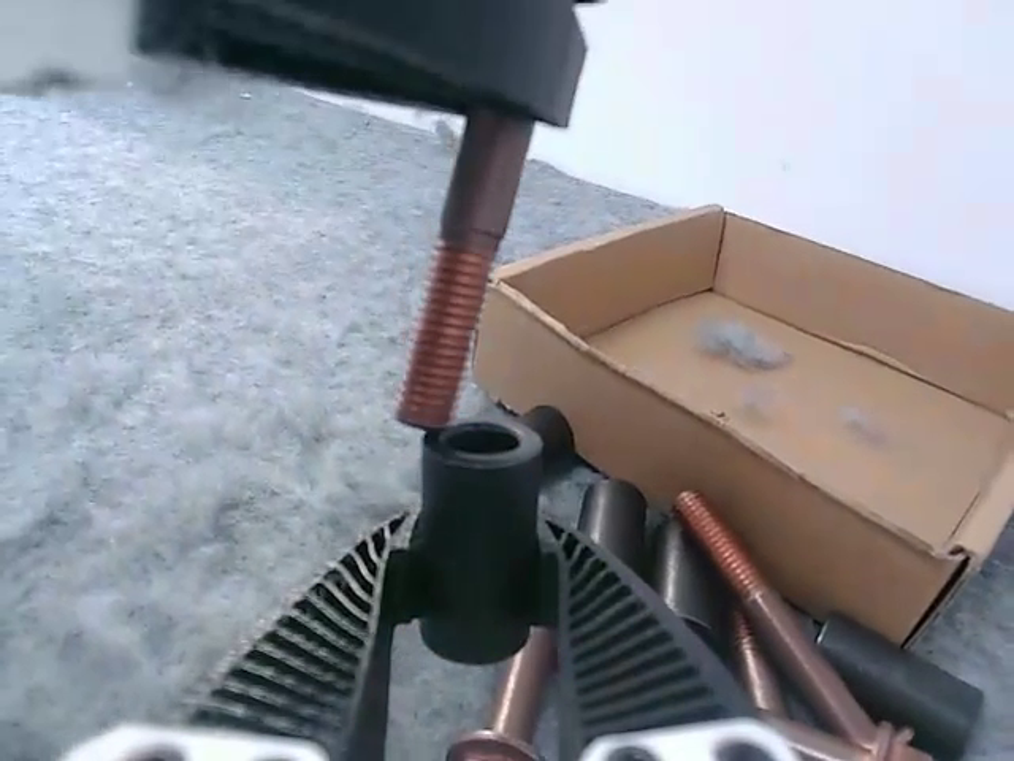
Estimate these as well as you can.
Q: What's the distance from my viewpoint to the black sleeve?
Options: 18.0 cm | 32.1 cm | 5.6 cm | 10.1 cm
A: 10.1 cm
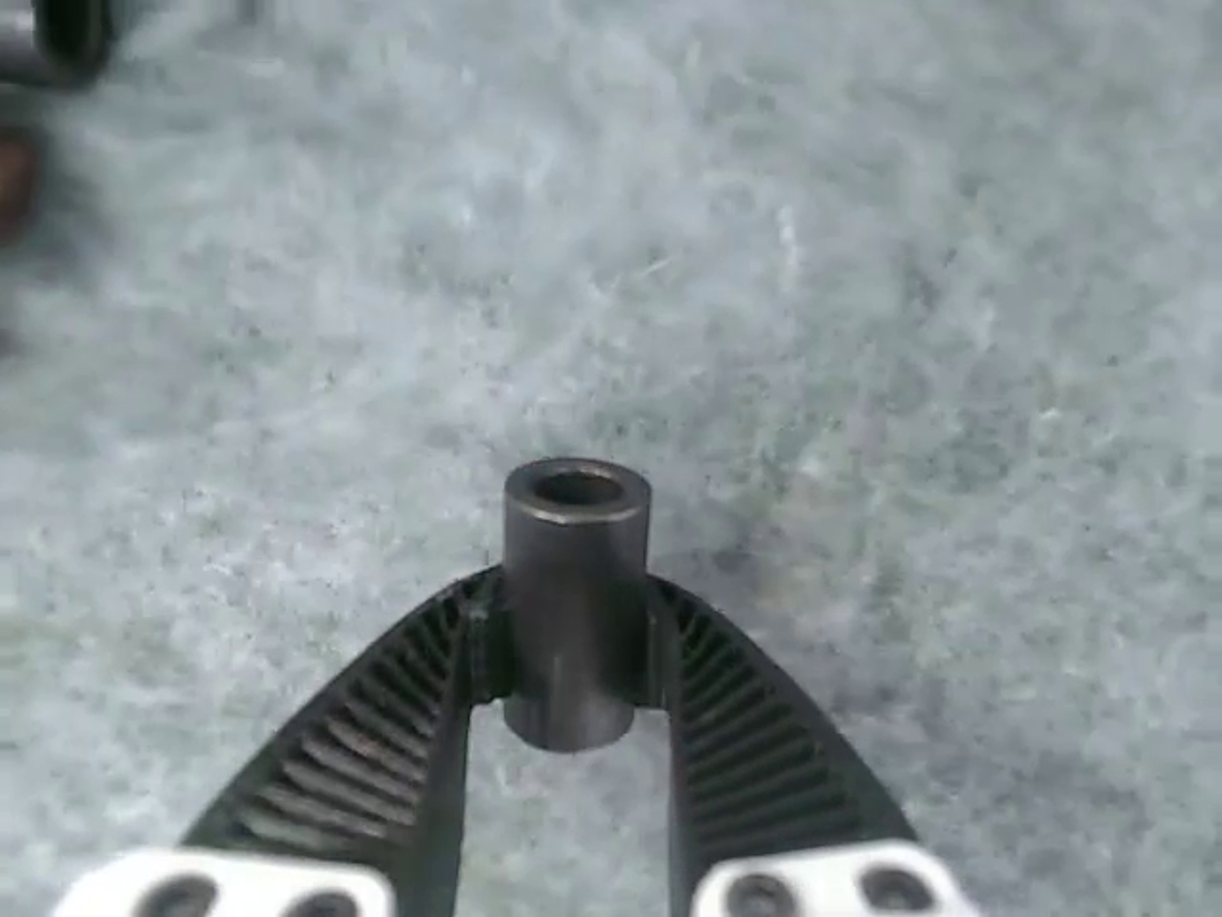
Q: What's the distance from my viewpoint to the dark sleeve?
Options: 23.5 cm | 15.7 cm | 10.4 cm
A: 10.4 cm
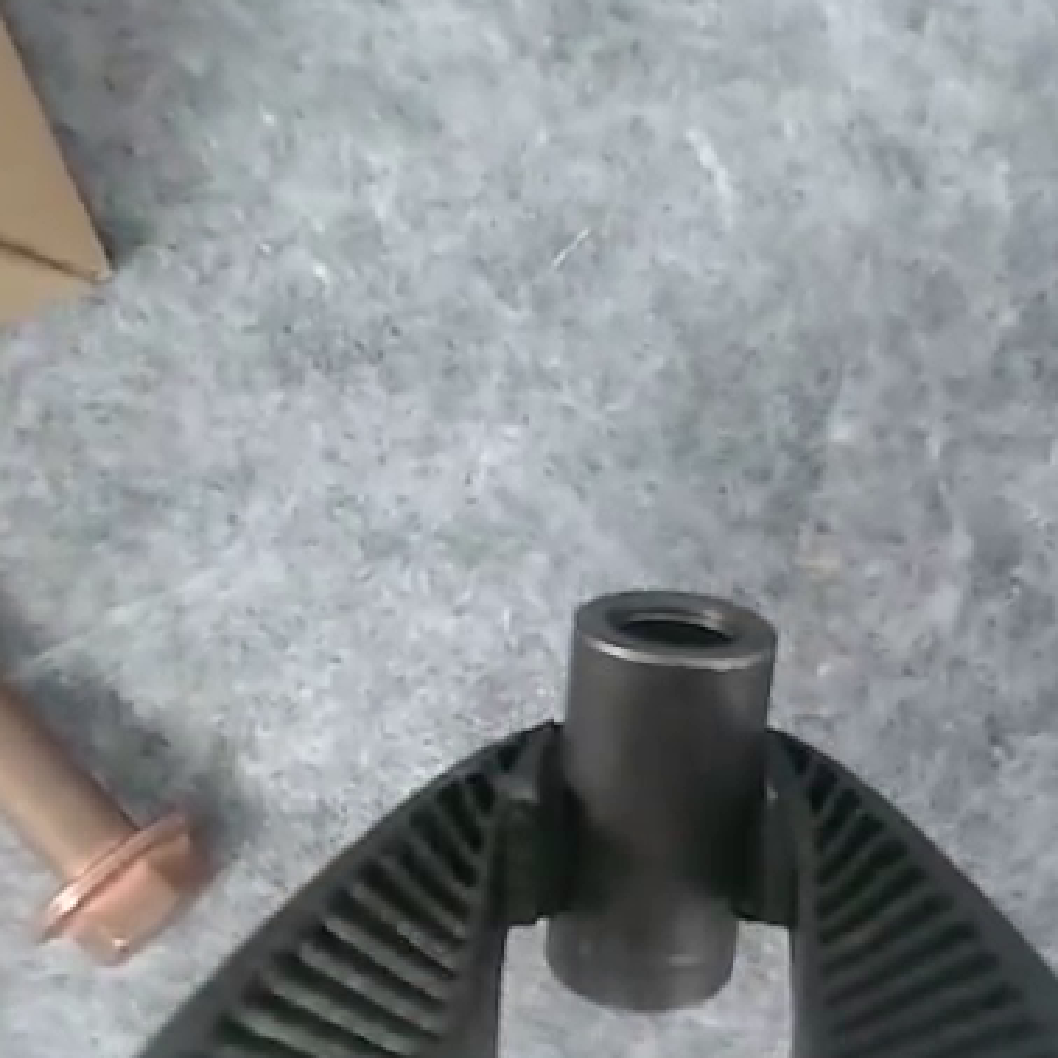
Q: What's the distance from my viewpoint to the sleeve?
Options: 47.4 cm | 11.5 cm | 5.6 cm | 23.3 cm
A: 11.5 cm
